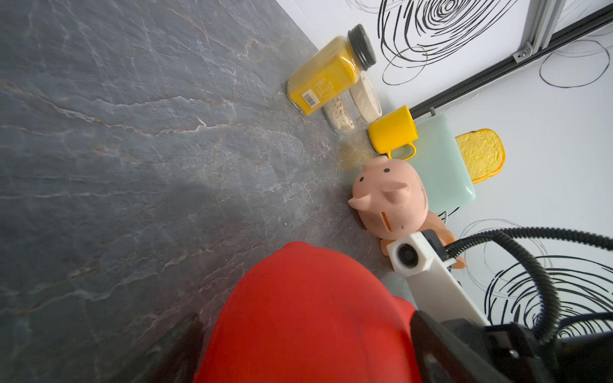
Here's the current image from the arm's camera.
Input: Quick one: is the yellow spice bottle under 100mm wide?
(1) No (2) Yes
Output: (2) Yes
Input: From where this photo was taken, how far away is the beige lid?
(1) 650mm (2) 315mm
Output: (2) 315mm
